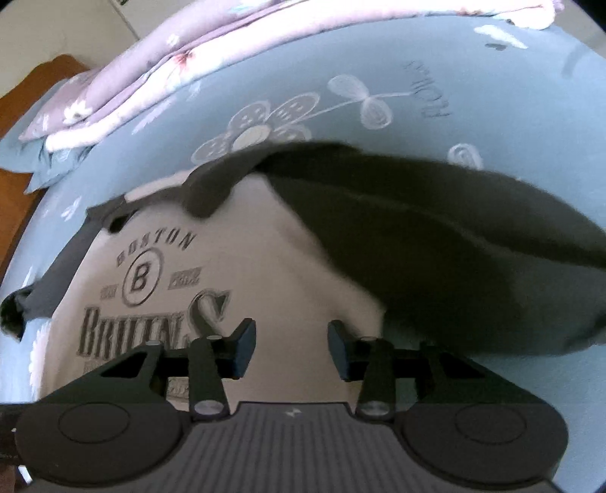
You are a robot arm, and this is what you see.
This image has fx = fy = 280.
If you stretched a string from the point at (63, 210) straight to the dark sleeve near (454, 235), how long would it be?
845 millimetres
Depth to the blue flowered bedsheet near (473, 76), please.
224 millimetres
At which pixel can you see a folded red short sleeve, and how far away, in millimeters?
I can't answer that: there isn't a folded red short sleeve in the photo.
